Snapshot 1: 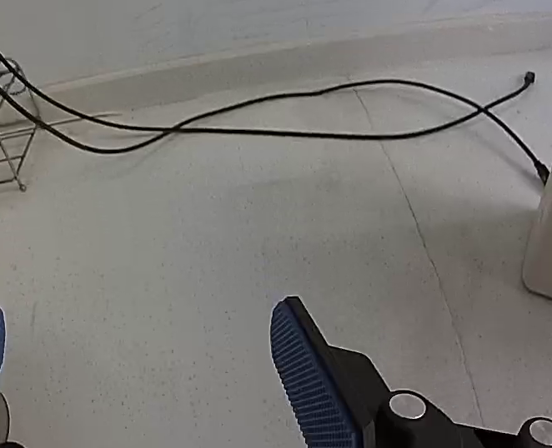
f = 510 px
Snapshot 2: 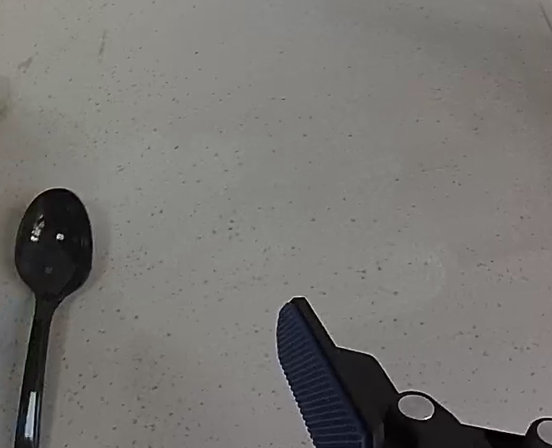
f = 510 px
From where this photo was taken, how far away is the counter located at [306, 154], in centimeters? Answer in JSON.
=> {"result_cm": 21.7}
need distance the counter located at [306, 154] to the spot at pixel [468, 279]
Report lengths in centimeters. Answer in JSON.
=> {"result_cm": 8.6}
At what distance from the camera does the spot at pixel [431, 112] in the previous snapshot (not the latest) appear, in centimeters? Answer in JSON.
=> {"result_cm": 42.2}
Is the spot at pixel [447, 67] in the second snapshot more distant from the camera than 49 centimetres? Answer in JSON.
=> {"result": false}
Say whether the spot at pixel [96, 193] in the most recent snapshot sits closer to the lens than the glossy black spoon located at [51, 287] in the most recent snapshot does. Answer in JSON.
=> {"result": false}
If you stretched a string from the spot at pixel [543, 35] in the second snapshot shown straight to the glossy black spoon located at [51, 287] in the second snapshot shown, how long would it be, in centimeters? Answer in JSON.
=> {"result_cm": 29.0}
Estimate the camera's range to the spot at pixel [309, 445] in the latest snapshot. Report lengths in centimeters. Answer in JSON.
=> {"result_cm": 16.8}
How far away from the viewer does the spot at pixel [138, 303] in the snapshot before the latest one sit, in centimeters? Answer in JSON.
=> {"result_cm": 31.0}
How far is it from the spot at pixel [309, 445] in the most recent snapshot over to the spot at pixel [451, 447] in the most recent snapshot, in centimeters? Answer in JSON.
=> {"result_cm": 10.2}
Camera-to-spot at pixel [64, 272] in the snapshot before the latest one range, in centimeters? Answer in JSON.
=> {"result_cm": 33.1}
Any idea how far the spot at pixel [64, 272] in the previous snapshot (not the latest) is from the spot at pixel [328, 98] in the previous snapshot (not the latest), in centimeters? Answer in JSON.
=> {"result_cm": 26.9}
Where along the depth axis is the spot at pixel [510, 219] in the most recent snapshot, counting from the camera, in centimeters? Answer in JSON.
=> {"result_cm": 20.6}
